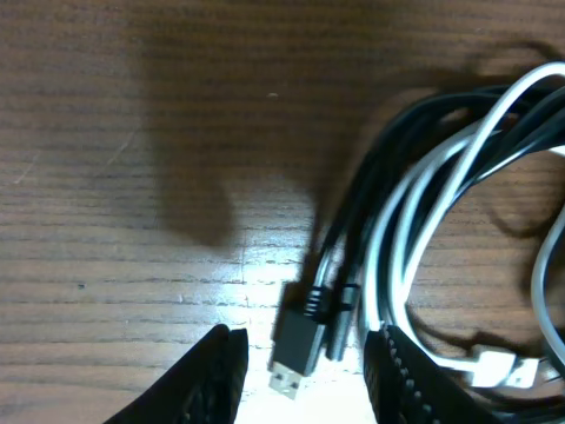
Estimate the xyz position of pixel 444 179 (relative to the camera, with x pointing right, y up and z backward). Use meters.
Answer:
(0.047, 0.009, -0.108)

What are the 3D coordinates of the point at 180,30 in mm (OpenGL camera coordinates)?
(-26, 47, -100)

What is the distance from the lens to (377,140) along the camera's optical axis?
0.364 ft

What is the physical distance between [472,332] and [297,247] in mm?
74

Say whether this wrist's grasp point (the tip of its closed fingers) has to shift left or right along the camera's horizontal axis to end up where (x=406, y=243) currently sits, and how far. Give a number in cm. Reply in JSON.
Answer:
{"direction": "right", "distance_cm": 3.2}

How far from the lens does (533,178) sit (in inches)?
4.61

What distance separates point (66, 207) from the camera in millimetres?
113

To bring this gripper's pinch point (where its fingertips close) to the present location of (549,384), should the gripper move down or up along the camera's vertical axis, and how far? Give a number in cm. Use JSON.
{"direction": "down", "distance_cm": 3.5}

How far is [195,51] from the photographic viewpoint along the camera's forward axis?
0.102 m

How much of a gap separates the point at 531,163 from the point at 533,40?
0.036 meters

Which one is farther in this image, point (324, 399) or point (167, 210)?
point (324, 399)

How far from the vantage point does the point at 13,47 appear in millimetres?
99

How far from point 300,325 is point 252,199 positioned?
4.4 cm

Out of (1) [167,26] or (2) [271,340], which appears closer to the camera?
(1) [167,26]

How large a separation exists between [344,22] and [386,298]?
82 millimetres

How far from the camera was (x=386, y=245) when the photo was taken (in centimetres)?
11.5

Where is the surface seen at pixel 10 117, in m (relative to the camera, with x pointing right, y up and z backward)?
(-0.072, 0.025, -0.105)

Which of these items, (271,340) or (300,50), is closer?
(300,50)

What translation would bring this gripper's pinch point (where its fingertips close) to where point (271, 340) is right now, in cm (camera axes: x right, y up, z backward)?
(-0.9, -1.0, -3.5)

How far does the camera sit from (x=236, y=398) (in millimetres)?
97

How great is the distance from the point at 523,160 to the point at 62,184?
138 mm

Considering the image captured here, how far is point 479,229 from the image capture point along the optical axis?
122mm

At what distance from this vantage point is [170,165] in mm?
110

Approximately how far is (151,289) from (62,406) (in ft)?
0.181

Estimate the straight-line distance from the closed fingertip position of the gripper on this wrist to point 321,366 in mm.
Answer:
46
